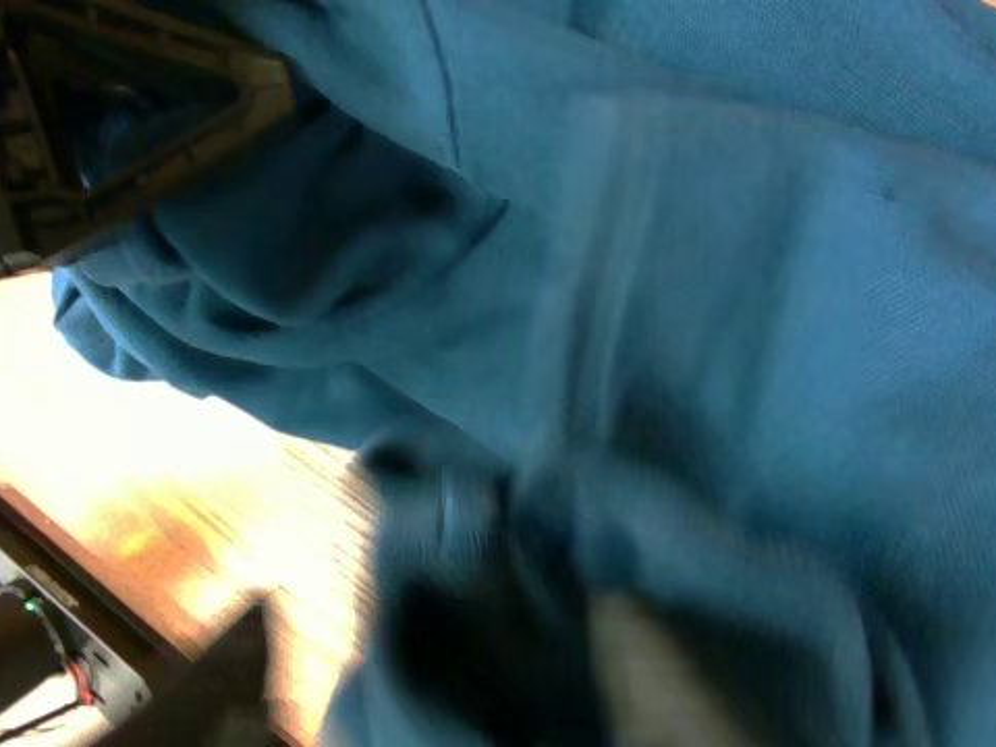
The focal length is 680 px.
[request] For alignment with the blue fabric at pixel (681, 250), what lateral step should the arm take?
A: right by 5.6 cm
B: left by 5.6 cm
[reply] A
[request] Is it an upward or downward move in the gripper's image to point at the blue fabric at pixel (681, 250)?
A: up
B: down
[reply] A
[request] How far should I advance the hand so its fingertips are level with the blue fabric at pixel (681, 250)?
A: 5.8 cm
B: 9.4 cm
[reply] B
